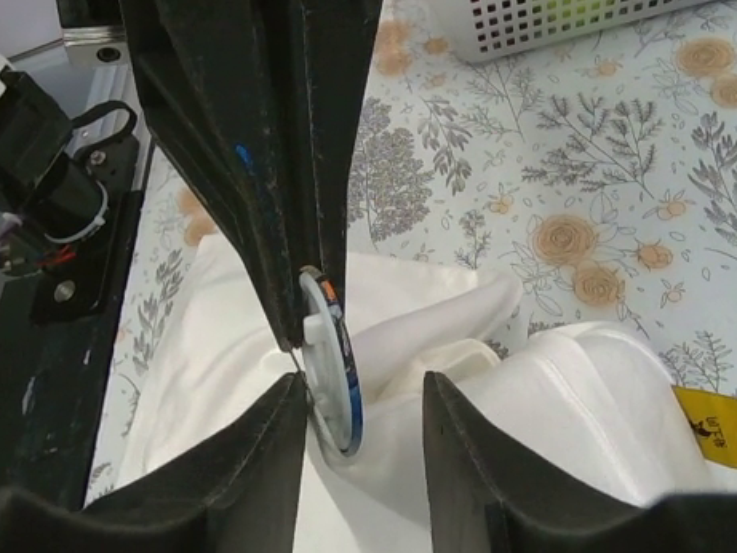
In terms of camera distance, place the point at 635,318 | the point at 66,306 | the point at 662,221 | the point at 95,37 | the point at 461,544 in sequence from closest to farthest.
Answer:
the point at 461,544 < the point at 95,37 < the point at 635,318 < the point at 662,221 < the point at 66,306

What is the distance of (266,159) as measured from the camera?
131 mm

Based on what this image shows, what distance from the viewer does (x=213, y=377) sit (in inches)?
16.67

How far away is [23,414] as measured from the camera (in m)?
0.467

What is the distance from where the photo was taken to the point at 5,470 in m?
0.443

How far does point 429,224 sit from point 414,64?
17.3 cm

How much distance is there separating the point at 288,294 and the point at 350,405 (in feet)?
0.106

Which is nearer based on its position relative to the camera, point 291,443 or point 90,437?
point 291,443

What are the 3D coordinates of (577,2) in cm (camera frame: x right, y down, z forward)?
(15.1, -19.7, 45.8)

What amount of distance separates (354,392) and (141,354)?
37.8 centimetres

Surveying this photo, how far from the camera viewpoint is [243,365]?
1.391ft

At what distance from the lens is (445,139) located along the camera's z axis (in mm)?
486

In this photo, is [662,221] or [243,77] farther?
[662,221]

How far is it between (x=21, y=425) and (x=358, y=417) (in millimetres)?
430

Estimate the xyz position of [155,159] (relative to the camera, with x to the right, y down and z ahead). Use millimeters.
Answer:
(-196, -108, 583)

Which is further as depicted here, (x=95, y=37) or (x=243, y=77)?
(x=95, y=37)

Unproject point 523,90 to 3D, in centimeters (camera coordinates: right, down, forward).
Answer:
(11.9, -14.2, 48.8)

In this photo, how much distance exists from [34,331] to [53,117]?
17.3 cm

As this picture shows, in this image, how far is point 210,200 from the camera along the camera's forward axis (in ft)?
0.537

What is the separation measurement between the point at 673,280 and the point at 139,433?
35.6 centimetres

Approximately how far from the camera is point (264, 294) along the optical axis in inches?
5.98

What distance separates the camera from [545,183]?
0.436 metres

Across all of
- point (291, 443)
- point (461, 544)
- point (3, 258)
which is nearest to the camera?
point (461, 544)
